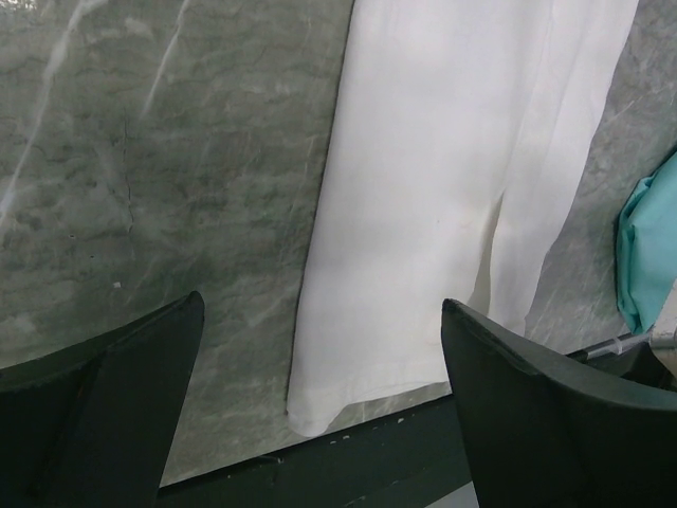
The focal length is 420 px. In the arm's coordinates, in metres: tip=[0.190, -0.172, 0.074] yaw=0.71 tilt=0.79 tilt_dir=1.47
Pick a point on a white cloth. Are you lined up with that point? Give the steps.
White cloth: at (469, 110)
Spot straight below the gripper: (245, 253)
Offset right in the picture ≈ 0.148 m
Offset up in the picture ≈ 0.063 m
Picture right, in the arm's axes = (cos(yaw), sin(yaw)) = (cos(0.71), sin(0.71)) = (0.758, 0.652)
Picture up, in the arm's axes = (-sin(yaw), cos(yaw)) = (-0.652, 0.758)
Move = offset right × picture right + offset up × picture up = 0.148 × (0.758, 0.652) + 0.063 × (-0.652, 0.758) = (0.071, 0.144) m
New position = tip + move = (0.190, -0.172) + (0.071, 0.144) = (0.261, -0.028) m
Distance to move = √(0.071² + 0.144²) = 0.161 m
Lined up (within 0.02 m)? 0.161 ≥ 0.02, so no
